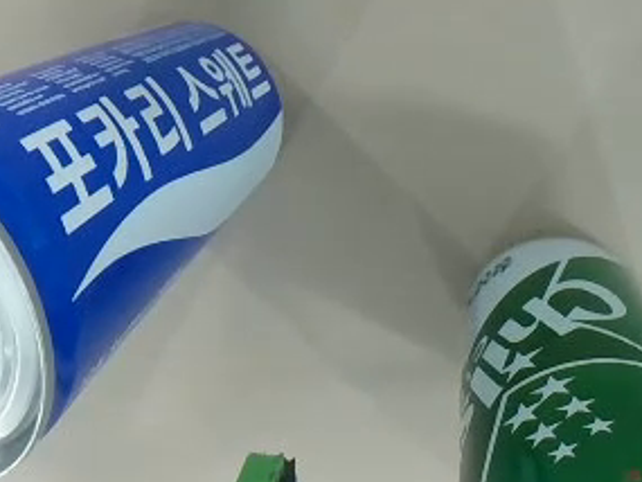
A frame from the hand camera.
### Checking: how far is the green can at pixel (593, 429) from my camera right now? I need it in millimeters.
Estimated at 117 mm.

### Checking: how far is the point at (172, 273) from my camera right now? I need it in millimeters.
Estimated at 148 mm.

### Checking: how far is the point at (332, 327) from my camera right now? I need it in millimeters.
Estimated at 234 mm.

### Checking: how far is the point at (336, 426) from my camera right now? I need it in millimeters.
Estimated at 246 mm.

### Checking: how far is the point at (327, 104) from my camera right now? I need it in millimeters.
Estimated at 212 mm.

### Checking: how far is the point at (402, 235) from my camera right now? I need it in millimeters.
Estimated at 221 mm.

